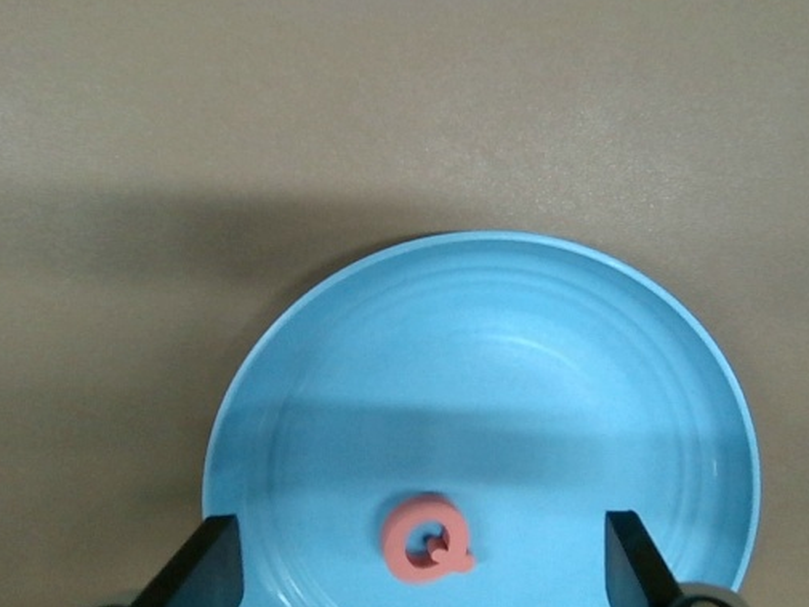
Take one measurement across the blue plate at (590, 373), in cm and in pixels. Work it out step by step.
Physical span ~ 19.2 cm
Edge pixels: (207, 454), (758, 454)
Span in pixels = 758 - 207 = 551 px
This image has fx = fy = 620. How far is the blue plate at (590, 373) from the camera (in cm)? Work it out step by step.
Distance = focal length * physical span / span in pixels = 620 * 19.2 / 551 = 21.6 cm
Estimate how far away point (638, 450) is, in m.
0.238
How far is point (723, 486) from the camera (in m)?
0.229
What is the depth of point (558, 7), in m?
0.221
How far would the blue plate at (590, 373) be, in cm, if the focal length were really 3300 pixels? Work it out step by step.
Distance = focal length * physical span / span in pixels = 3300 * 19.2 / 551 = 115.0 cm
